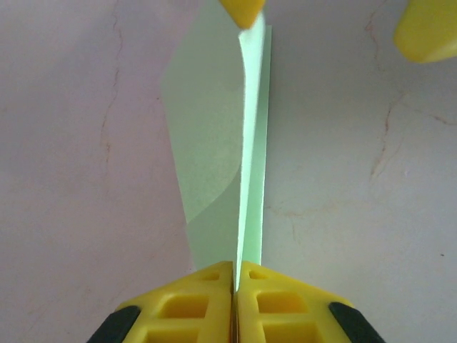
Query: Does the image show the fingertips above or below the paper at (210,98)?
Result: Below.
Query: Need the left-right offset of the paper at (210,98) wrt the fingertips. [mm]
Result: 13 millimeters to the left.
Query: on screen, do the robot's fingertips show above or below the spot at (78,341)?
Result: Above.
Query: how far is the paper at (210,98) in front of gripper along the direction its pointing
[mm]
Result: Approximately 89 millimeters.
